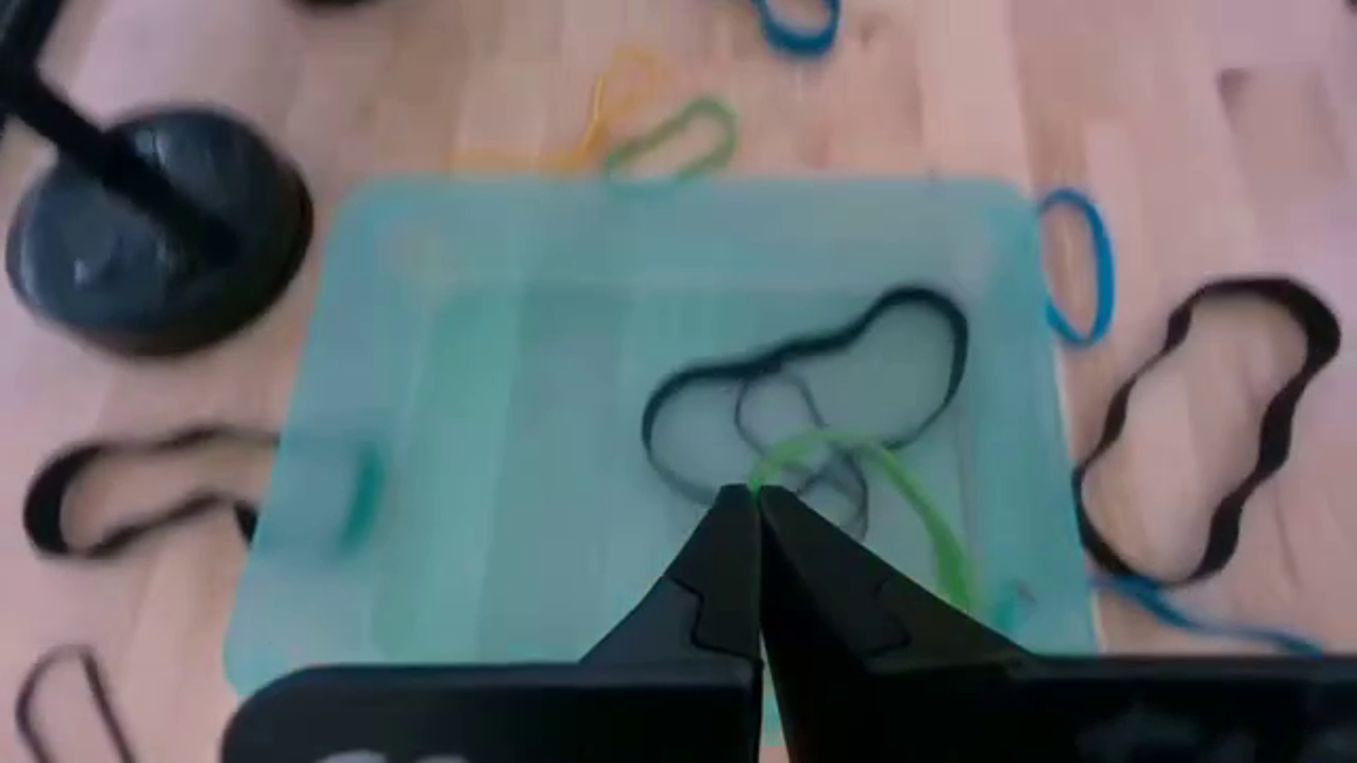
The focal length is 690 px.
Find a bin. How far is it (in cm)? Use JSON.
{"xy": [509, 276], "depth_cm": 31.5}
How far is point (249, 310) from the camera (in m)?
0.310
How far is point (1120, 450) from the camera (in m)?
0.271
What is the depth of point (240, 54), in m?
0.378
